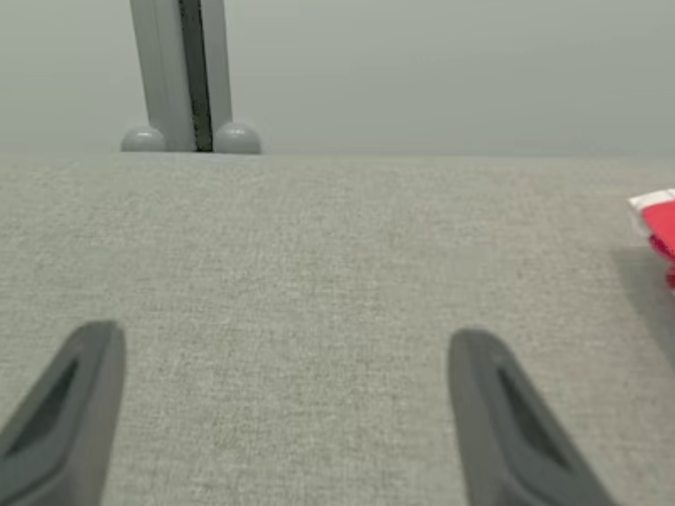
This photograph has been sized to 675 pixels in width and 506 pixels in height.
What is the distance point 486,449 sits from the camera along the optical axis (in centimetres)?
8.8

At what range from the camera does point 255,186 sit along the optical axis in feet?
1.155

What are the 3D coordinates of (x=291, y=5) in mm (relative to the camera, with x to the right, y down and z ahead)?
(-35, -185, 628)

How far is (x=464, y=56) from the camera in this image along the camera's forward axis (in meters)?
0.640

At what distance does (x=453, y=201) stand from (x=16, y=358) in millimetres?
182

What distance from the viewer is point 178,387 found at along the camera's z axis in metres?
0.233

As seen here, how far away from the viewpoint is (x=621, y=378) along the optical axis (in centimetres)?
23.9

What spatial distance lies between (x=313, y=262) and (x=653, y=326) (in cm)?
11.4

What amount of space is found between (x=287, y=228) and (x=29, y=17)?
42.2 cm

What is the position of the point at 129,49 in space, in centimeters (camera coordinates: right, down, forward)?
(-16.3, -15.9, 64.8)

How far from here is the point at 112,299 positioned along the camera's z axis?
271 millimetres

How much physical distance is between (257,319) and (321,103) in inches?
16.99

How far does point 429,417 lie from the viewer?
0.224 meters

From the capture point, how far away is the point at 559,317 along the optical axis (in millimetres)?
265

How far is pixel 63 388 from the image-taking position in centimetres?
9.0

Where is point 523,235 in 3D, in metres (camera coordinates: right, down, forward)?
(0.069, -0.007, 0.312)

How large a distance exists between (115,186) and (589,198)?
199 mm
